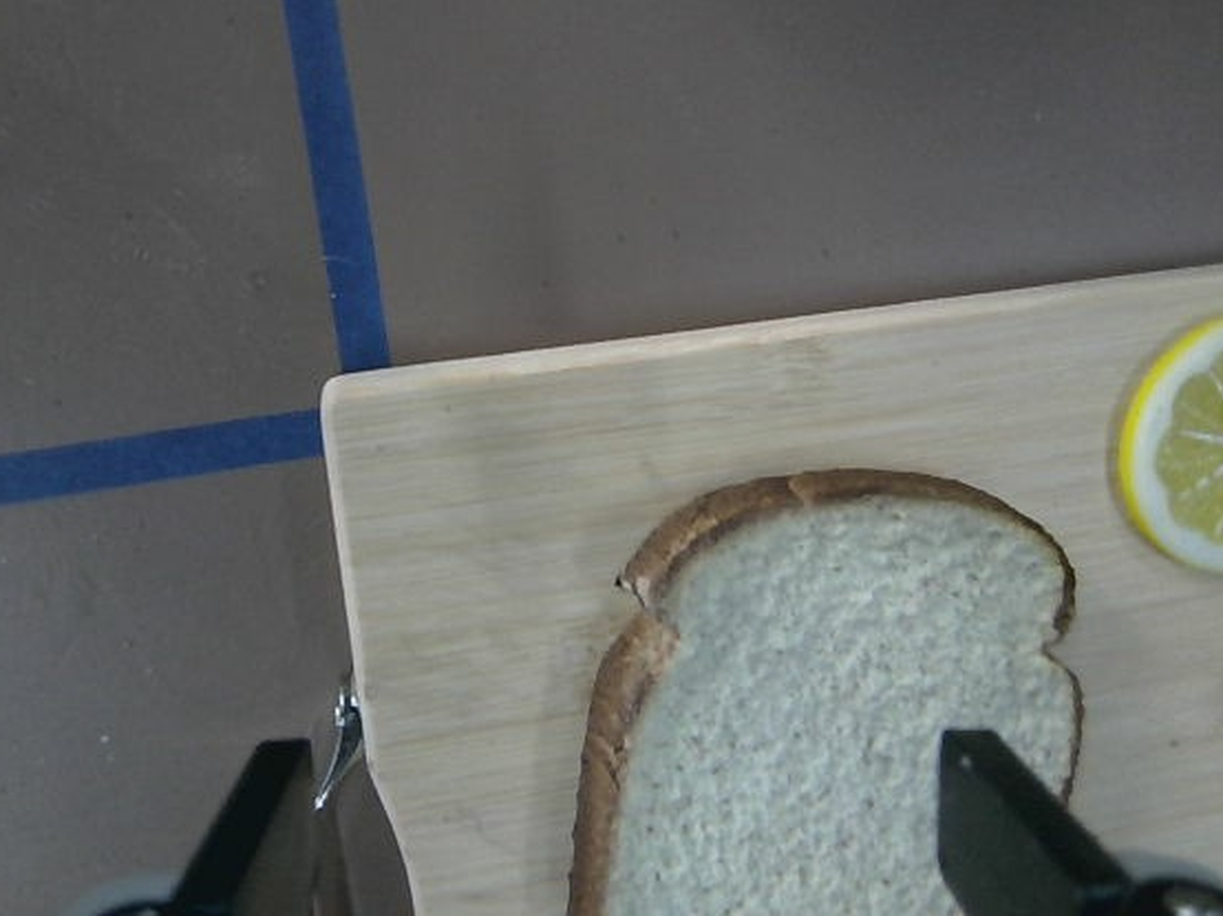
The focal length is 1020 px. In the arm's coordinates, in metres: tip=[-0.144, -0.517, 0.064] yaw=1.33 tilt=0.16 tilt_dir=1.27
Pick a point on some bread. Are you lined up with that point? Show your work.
Bread: at (835, 616)
Where the gripper would land: (563, 650)
Error right in the picture: about 0.054 m
Error up in the picture: about 0.007 m
Picture right, in the arm's axes = (cos(yaw), sin(yaw)) = (cos(1.33), sin(1.33)) = (0.238, 0.971)
Picture up, in the arm's axes = (-sin(yaw), cos(yaw)) = (-0.971, 0.238)
Move = error right * picture right + error up * picture up = 0.054 * (0.238, 0.971) + 0.007 * (-0.971, 0.238) = (0.006, 0.054) m
New position = tip + move = (-0.144, -0.517) + (0.006, 0.054) = (-0.138, -0.463) m
Distance to move = sqrt(0.006^2 + 0.054^2) = 0.054 m
Lined up (within 0.02 m)? 0.054 >= 0.02, so no
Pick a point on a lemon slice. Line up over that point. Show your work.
Lemon slice: at (1184, 429)
Where the gripper would land: (563, 650)
Error right in the picture: about 0.136 m
Error up in the picture: about 0.041 m
Picture right, in the arm's axes = (cos(yaw), sin(yaw)) = (cos(1.33), sin(1.33)) = (0.238, 0.971)
Picture up, in the arm's axes = (-sin(yaw), cos(yaw)) = (-0.971, 0.238)
Move = error right * picture right + error up * picture up = 0.136 * (0.238, 0.971) + 0.041 * (-0.971, 0.238) = (-0.007, 0.142) m
New position = tip + move = (-0.144, -0.517) + (-0.007, 0.142) = (-0.151, -0.375) m
Distance to move = sqrt((-0.007)^2 + 0.142^2) = 0.142 m
Lined up to begin with (within 0.02 m)? 0.142 >= 0.02, so no
